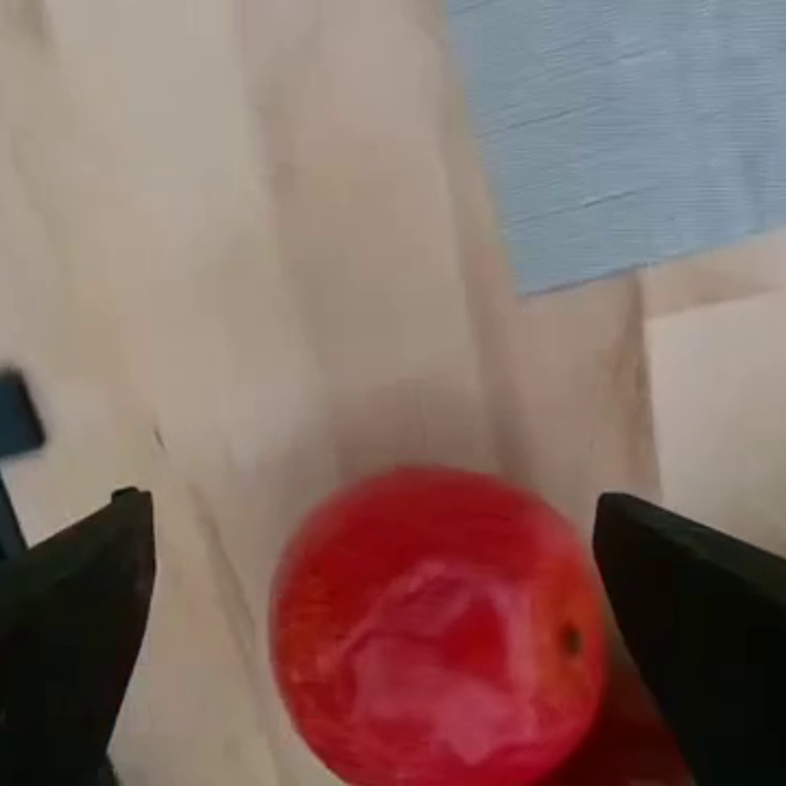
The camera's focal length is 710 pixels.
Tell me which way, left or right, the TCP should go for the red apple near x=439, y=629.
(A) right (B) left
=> (A) right
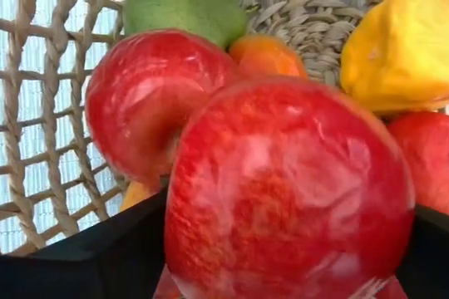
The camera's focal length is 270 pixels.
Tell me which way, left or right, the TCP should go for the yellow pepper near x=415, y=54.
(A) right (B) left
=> (A) right
